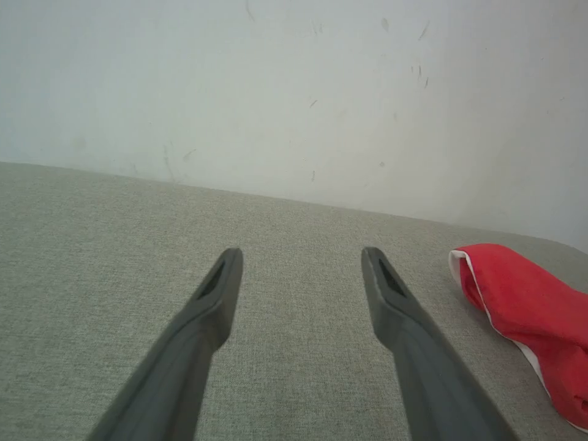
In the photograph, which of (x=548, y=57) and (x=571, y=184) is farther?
(x=571, y=184)

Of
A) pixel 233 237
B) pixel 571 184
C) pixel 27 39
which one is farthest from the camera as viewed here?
pixel 571 184

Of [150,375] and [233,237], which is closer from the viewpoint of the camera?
[150,375]

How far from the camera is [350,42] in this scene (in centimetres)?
46.0

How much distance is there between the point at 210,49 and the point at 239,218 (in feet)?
0.928

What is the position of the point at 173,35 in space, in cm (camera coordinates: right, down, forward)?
(-17.8, -27.4, 44.7)

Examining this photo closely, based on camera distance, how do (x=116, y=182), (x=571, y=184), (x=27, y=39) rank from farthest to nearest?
(x=571, y=184) > (x=27, y=39) > (x=116, y=182)

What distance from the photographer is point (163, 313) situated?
223mm

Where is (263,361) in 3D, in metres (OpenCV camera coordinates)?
(-0.020, 0.094, 0.205)

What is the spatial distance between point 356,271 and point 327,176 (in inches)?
12.11

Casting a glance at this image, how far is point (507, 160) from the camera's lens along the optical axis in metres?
0.578

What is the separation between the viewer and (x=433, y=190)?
609mm

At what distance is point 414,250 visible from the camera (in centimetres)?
36.7

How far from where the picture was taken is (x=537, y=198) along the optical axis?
0.631m

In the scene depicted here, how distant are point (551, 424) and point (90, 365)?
0.313 m

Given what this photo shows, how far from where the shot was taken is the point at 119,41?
44.8cm

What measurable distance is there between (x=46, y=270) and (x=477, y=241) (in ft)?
1.652

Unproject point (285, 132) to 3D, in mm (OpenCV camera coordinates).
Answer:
(-16, -154, 532)

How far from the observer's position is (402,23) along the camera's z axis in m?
0.447

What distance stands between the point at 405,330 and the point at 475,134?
1.968 feet

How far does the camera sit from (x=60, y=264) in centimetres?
24.7

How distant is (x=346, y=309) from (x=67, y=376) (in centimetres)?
19.1

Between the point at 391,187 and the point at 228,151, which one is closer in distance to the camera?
the point at 228,151
